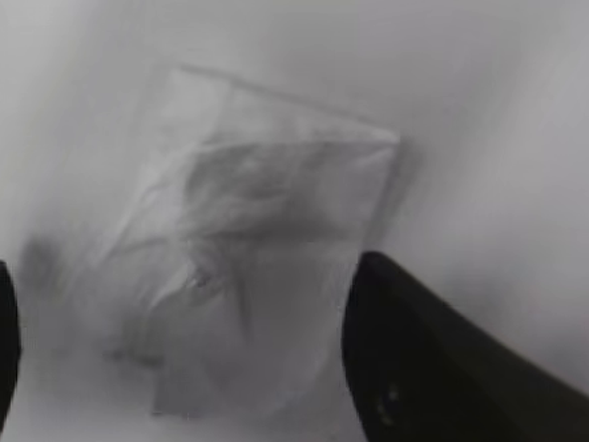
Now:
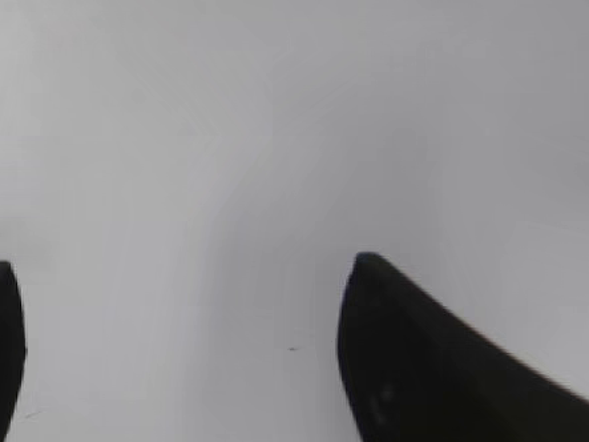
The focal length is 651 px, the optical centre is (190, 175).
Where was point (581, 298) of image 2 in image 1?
out of view
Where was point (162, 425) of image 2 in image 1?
out of view
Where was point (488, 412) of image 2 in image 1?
on the gripper
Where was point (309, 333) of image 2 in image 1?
out of view
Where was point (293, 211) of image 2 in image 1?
out of view
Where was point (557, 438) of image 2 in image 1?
on the gripper
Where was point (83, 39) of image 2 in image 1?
out of view
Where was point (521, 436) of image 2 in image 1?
on the gripper
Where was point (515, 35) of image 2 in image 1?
out of view
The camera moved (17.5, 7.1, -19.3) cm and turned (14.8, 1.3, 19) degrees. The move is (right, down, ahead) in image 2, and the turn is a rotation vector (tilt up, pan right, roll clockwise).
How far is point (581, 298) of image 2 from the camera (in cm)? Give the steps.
Match in image 1: out of view, so can't triangulate
Depth ≈ 35.5 cm
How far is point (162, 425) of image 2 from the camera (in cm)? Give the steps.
Match in image 1: out of view, so can't triangulate
Depth ≈ 34.2 cm
